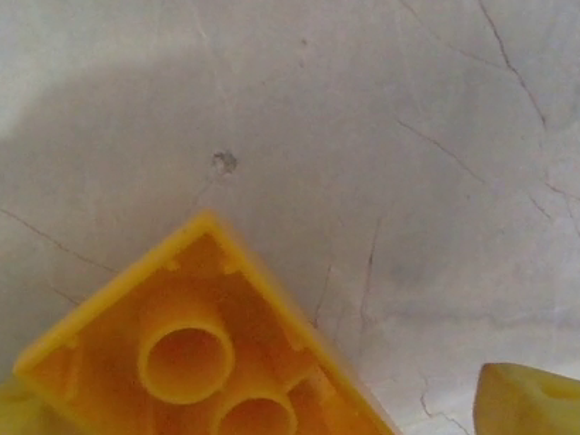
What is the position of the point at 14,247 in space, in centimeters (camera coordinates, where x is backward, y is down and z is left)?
(-8.6, 0.5, 4.3)

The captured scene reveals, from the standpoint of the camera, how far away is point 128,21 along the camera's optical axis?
81 millimetres

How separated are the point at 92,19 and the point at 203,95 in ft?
0.064

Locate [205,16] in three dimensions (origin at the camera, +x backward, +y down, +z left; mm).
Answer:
(-83, -31, 13)

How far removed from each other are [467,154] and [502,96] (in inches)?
0.49

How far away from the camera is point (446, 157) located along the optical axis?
0.103 m

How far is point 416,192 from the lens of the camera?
0.104 m

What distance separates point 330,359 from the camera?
91 millimetres

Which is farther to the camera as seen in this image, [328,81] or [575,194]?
[575,194]

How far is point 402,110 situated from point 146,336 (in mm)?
57

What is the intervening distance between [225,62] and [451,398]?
86mm

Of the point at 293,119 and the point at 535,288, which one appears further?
the point at 535,288

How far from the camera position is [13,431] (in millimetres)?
69

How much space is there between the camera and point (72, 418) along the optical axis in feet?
0.250

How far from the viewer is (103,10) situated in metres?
0.079

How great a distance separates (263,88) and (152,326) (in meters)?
0.041

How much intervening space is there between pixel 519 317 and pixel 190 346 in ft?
0.238

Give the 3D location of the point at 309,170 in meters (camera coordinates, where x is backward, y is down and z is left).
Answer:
(-0.096, -0.008, -0.003)

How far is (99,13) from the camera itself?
0.079 metres

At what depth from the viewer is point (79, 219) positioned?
88 mm

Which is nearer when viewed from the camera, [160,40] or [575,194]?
[160,40]
